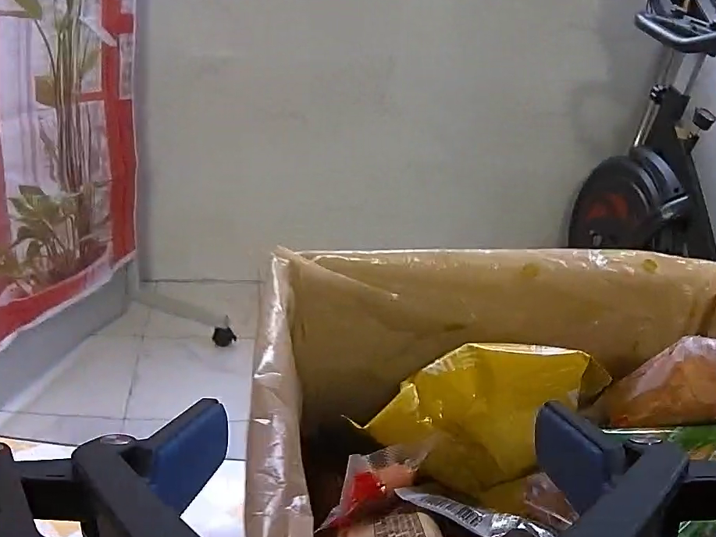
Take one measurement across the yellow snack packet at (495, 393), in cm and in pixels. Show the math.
Real size: about 8.0 cm
Edges: (427, 474), (537, 345)
Size in pixels = sqrt((537 - 427)^2 + (474 - 345)^2) = 170 px
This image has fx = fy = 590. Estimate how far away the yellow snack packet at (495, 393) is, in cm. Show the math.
Distance from the camera = focal length * real size / size in pixels = 590 * 8.0 / 170 = 27.8 cm
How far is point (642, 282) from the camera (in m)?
0.33
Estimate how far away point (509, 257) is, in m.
0.32
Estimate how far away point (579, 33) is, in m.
1.47
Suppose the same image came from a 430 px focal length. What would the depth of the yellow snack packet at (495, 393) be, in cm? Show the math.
Distance from the camera = focal length * real size / size in pixels = 430 * 8.0 / 170 = 20.2 cm
